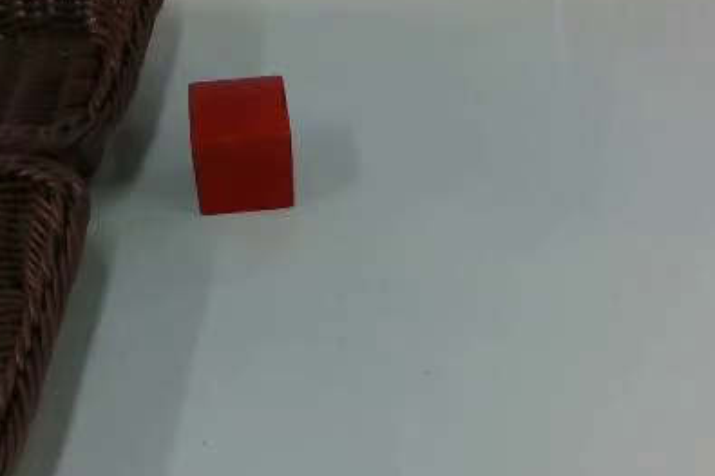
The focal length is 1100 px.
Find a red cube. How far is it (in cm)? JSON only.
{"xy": [239, 118], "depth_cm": 54.7}
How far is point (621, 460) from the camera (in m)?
0.464
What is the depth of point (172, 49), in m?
0.672
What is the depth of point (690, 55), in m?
0.644
